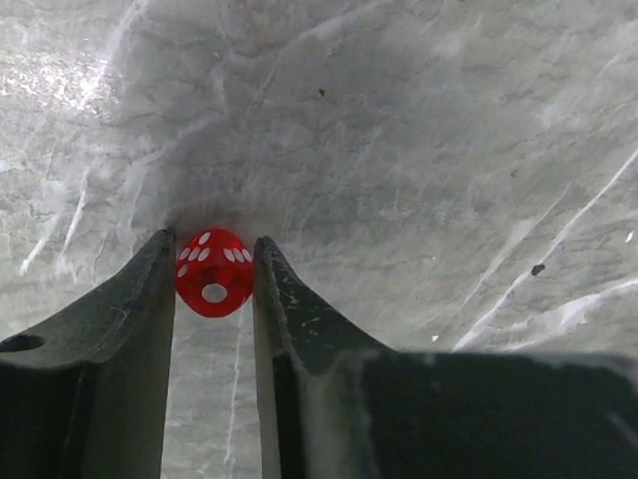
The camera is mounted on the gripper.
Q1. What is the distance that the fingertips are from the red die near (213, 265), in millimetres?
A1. 9 mm.

